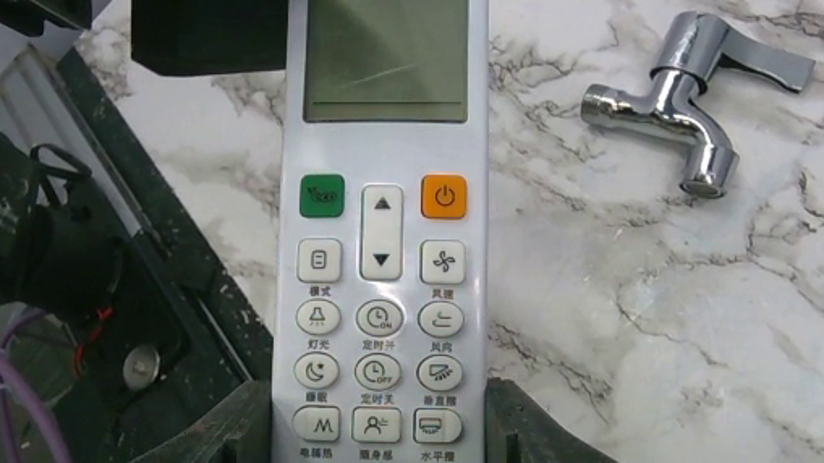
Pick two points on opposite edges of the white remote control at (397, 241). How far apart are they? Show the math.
Physical span ~ 4.4 cm
Edges: (281, 240), (486, 243)
Span in the image = sqrt((486 - 281)**2 + (243 - 240)**2) = 205 px
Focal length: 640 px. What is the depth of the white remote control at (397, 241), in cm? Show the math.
Distance from the camera = focal length * physical span / span in the image = 640 * 4.4 / 205 = 13.7 cm
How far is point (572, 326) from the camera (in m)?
0.30
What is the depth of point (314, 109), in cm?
13.8
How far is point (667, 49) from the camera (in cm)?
29.8
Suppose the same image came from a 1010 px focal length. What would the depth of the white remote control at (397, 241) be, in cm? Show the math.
Distance from the camera = focal length * physical span / span in the image = 1010 * 4.4 / 205 = 21.7 cm
